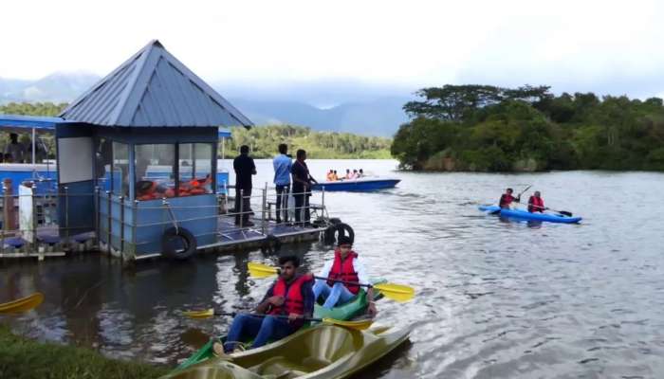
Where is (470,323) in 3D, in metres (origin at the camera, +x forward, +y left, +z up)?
(11.34, -2.61, -2.54)

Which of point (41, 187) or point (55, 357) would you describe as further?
point (41, 187)

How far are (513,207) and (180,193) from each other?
18.1 metres

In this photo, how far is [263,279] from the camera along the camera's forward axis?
1411 centimetres

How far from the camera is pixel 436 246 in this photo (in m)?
19.7

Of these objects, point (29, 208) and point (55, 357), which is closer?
point (55, 357)

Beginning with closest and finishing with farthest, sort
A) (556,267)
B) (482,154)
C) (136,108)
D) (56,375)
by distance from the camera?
(56,375) → (136,108) → (556,267) → (482,154)

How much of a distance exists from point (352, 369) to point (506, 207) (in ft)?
71.9

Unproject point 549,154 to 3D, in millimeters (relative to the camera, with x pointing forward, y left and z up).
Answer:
(76750, -27891, 4436)

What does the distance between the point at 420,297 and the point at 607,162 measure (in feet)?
244

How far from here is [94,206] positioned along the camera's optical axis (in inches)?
640

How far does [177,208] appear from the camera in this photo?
49.6 ft

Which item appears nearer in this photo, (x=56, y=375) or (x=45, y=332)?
(x=56, y=375)

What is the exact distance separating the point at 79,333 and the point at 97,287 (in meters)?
3.00

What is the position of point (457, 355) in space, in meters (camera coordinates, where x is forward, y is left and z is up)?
(9.58, -2.01, -2.66)

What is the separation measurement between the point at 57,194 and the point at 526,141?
228ft

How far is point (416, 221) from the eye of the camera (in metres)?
26.8

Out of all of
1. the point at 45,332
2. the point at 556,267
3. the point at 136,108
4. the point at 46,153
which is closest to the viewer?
the point at 45,332

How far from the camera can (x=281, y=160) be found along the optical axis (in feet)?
59.4

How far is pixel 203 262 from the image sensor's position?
51.2 ft

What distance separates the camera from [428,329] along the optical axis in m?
10.9

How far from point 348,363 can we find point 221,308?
4684 millimetres

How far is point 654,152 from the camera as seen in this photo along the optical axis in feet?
250
